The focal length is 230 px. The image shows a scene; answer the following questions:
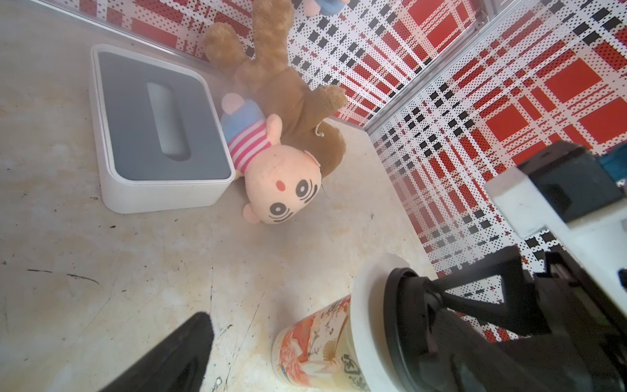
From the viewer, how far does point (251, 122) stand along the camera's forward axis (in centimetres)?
32.9

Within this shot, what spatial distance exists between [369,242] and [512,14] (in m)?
0.703

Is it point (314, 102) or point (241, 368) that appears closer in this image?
point (241, 368)

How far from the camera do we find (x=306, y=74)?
0.639 metres

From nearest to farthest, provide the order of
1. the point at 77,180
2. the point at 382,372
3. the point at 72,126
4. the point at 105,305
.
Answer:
1. the point at 382,372
2. the point at 105,305
3. the point at 77,180
4. the point at 72,126

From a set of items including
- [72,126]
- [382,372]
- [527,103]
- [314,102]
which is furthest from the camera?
[527,103]

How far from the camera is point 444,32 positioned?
63.9 centimetres

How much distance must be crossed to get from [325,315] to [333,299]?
0.165m

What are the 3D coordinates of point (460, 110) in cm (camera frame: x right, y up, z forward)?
(45.8, 24.9, 69.9)

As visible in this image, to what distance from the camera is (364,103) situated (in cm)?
80.0

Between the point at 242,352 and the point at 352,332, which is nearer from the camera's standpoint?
the point at 352,332

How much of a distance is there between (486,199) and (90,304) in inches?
32.36

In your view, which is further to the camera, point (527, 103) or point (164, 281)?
point (527, 103)

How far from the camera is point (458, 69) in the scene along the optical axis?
0.704 meters

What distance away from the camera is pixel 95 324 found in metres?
0.214

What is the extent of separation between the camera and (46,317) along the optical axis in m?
0.200

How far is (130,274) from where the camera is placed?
0.805ft

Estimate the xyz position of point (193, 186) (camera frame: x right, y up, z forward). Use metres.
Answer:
(-0.135, 0.010, 0.271)

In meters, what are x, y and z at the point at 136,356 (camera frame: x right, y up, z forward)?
(-0.160, -0.136, 0.220)

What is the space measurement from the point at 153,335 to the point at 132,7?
0.479 metres

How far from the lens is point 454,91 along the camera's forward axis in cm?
71.2

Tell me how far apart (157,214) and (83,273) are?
8.1cm

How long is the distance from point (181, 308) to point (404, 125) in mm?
819
